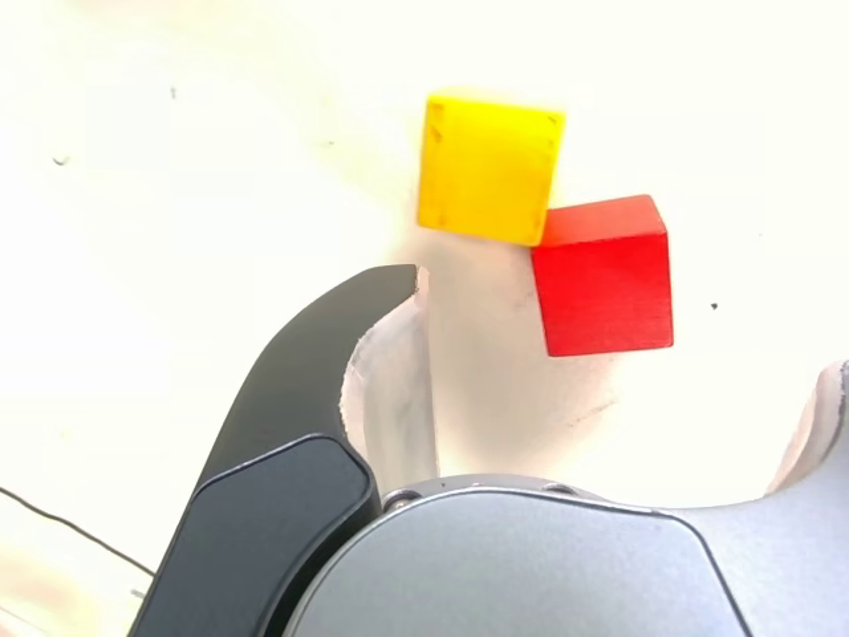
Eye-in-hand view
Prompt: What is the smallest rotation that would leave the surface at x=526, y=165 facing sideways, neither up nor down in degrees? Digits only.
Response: 89

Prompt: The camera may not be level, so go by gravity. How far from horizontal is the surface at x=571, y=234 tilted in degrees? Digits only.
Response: 86

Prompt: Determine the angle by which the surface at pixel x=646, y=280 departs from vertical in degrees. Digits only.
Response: 89

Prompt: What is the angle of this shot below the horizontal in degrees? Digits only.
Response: 58

